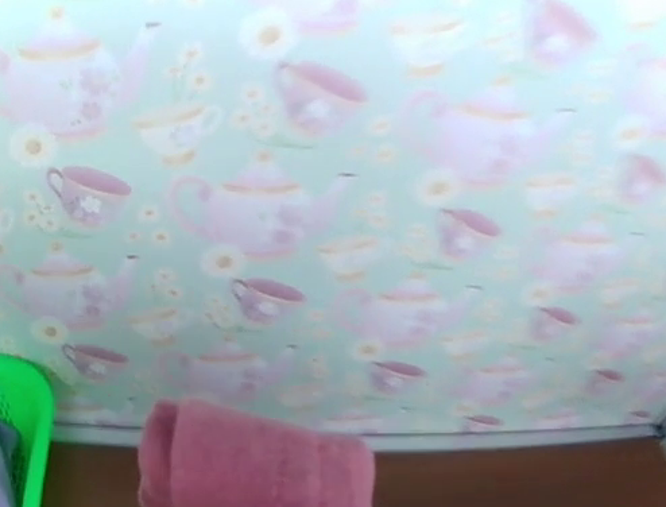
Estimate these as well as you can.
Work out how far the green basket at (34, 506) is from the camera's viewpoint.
From the viewpoint of this photo, the green basket at (34, 506) is 39.5 cm away.

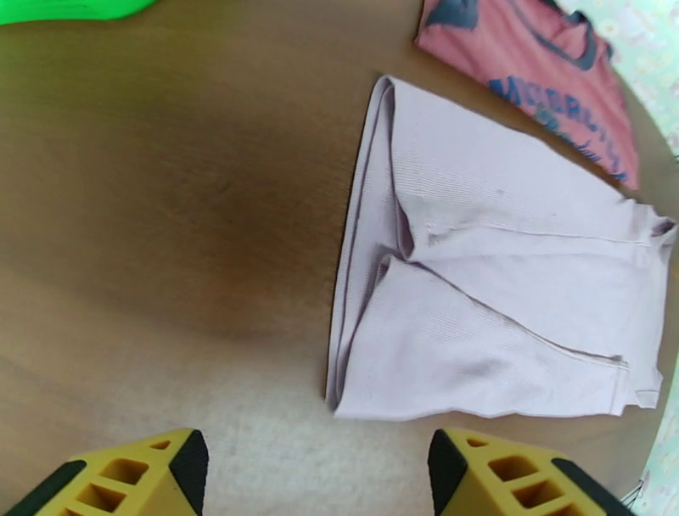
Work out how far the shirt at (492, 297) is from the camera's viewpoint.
From the viewpoint of this photo, the shirt at (492, 297) is 22.6 cm away.

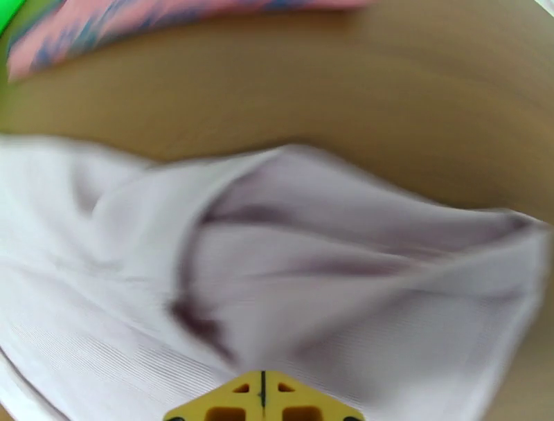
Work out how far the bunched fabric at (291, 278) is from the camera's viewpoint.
From the viewpoint of this photo, the bunched fabric at (291, 278) is 12.6 cm away.

